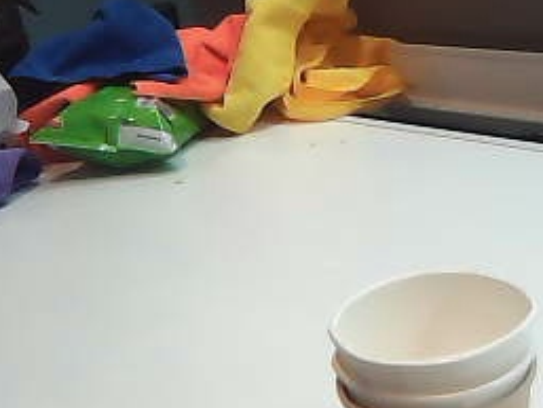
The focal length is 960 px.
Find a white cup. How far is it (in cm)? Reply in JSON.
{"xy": [421, 335], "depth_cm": 38.5}
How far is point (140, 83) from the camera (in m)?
0.967
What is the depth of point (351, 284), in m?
0.658
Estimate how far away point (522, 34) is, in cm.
97.5
